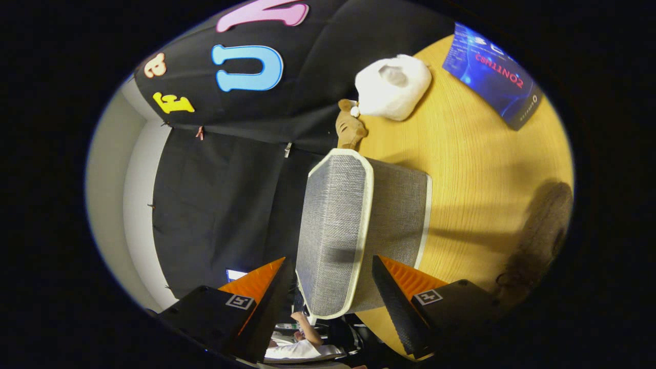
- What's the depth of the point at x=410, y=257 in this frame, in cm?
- about 23.2cm
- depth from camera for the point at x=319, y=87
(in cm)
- about 55.6cm
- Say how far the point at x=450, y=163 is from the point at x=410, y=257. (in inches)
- about 7.2in
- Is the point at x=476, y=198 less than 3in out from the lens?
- no
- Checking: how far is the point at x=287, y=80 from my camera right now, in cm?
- about 51.1cm
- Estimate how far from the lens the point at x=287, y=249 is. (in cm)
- about 98.7cm
